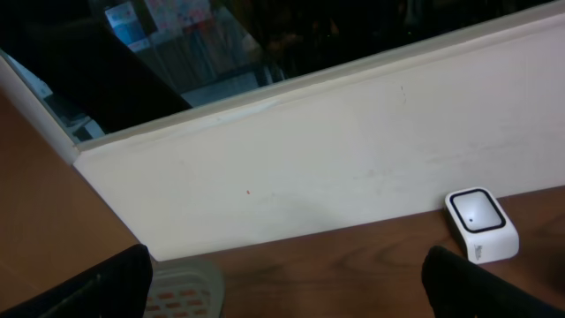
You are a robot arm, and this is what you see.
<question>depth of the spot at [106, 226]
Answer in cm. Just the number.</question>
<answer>69.1</answer>
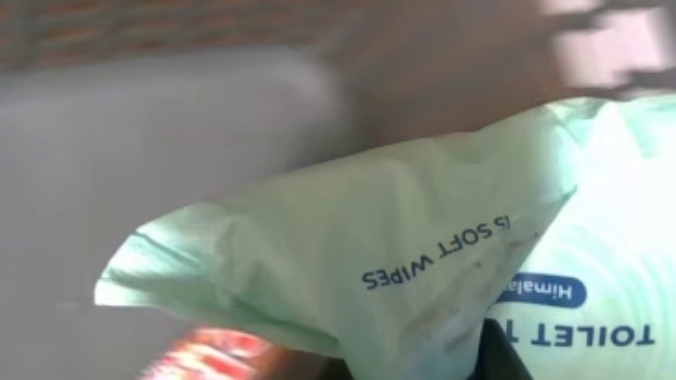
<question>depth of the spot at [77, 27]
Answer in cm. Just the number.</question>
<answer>28.2</answer>
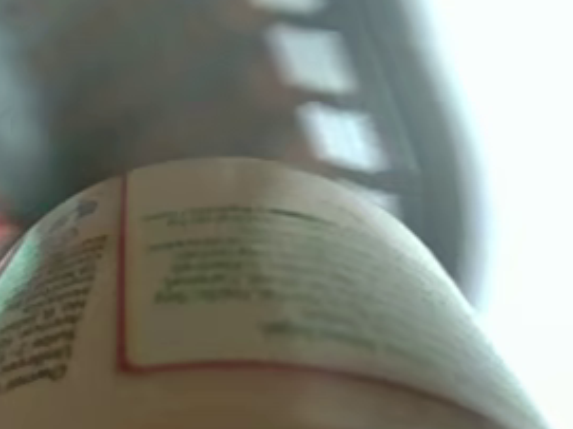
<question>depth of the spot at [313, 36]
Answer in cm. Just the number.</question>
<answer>29.1</answer>
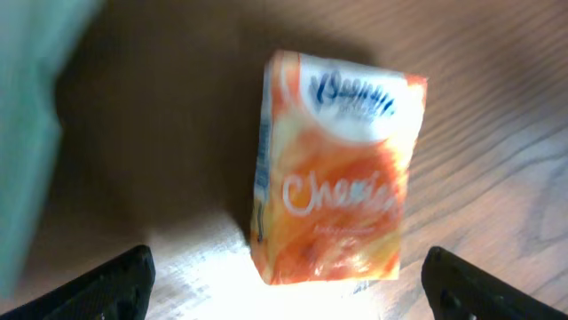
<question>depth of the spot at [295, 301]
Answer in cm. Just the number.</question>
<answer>12.6</answer>
